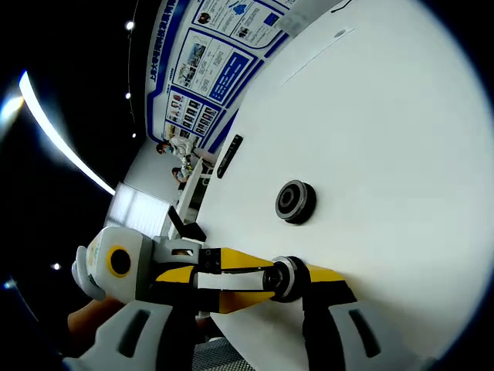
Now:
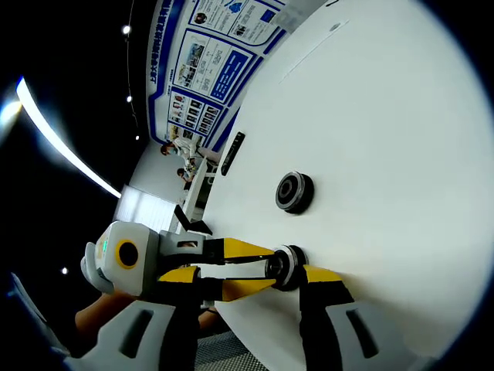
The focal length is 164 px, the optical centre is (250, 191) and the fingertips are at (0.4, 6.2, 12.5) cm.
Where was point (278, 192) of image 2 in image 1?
[278, 201]
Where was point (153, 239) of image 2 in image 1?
[146, 245]
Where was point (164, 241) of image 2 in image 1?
[157, 248]
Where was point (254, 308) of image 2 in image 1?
[252, 320]
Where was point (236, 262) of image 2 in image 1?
[233, 272]
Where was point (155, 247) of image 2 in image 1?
[148, 254]
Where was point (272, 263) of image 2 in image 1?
[271, 274]
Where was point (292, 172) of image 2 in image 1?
[293, 181]
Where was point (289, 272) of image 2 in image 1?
[289, 285]
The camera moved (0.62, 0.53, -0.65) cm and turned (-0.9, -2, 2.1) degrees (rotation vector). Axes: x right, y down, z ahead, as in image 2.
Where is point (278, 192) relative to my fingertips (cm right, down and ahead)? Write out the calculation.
Same point in image 1: (278, 201)
Lens distortion: small
Corrected for the turn = (278, 201) rotated by (0.9, 2, -2.1) degrees = (284, 197)
Shift in x = 284 - 278 = 6 px, too small to triangulate
Depth by eye ~ 17.9 cm
Right of the camera = (x - centre x) * depth / focal length = (278 - 250) * 17.9 / 164 = 3.1 cm
Down from the camera = (y - centre y) * depth / focal length = (192 - 191) * 17.9 / 164 = 0.1 cm
Offset = (right, down, depth) - fingertips = (3.1, 0.1, 17.9) - (0.4, 6.2, 12.5) = (2.7, -6.1, 5.4) cm
Between the fingers? no
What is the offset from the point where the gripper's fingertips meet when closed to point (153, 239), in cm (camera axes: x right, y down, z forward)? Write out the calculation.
Same point in image 1: (146, 245)
Lens distortion: too large to triangulate
Depth by eye ~ 14.7 cm
Right of the camera ~ -10.3 cm
Down from the camera ~ 5.1 cm
Offset = (right, down, depth) - fingertips = (-10.3, 5.1, 14.7) - (0.4, 6.2, 12.5) = (-10.7, -1.1, 2.2) cm
Between the fingers? no
